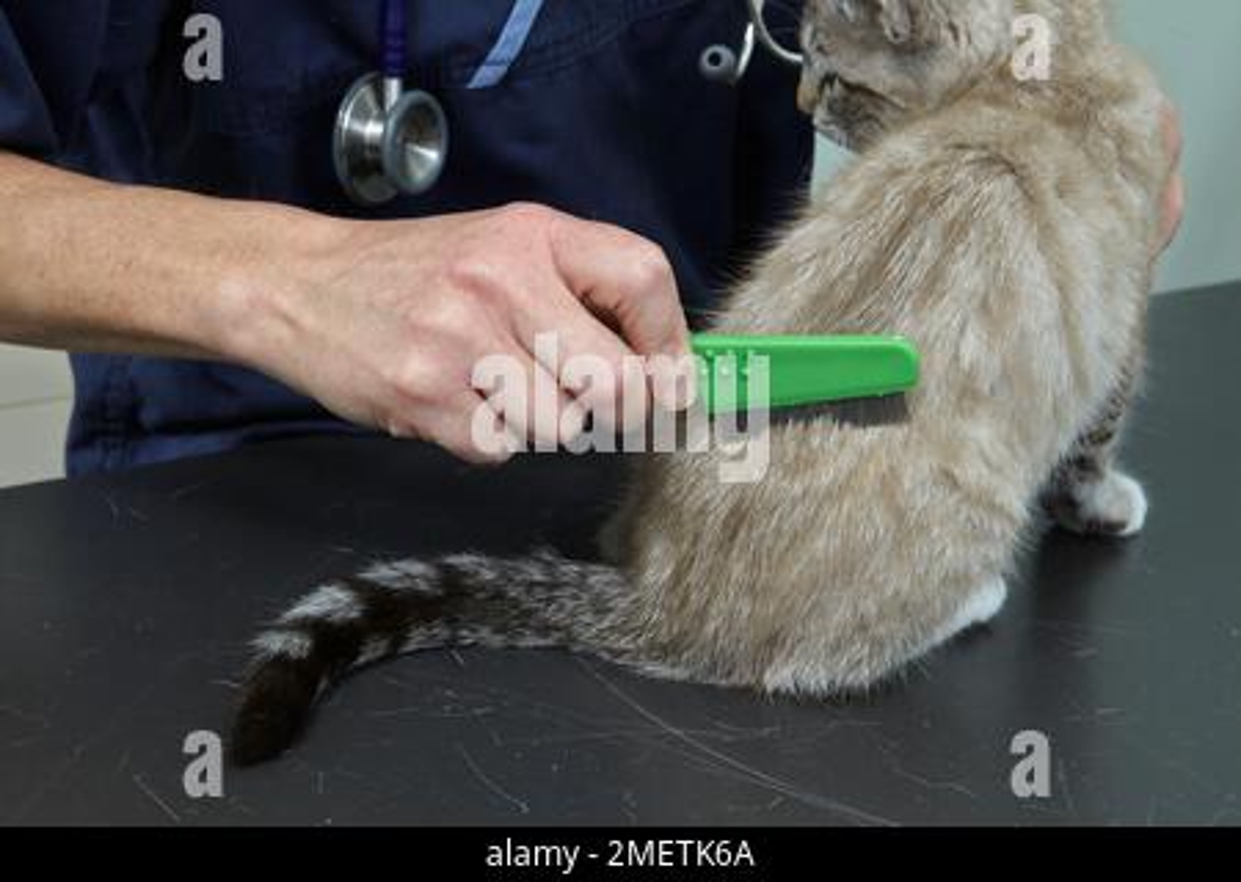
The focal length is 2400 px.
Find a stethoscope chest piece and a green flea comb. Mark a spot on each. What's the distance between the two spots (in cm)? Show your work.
Stethoscope chest piece: at (390, 141), depth ≈ 89.9 cm
Green flea comb: at (803, 370), depth ≈ 74.4 cm
Offset across the image ≈ 16.9 cm
Depth offset = 89.9 - 74.4 = 15.5 cm
Straight-line distance = sqrt(offset across the image^2 + depth offset^2) = sqrt(16.9^2 + 15.5^2) = 22.9 cm
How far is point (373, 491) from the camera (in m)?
0.900
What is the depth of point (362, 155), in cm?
90.6
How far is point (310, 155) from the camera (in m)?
0.946
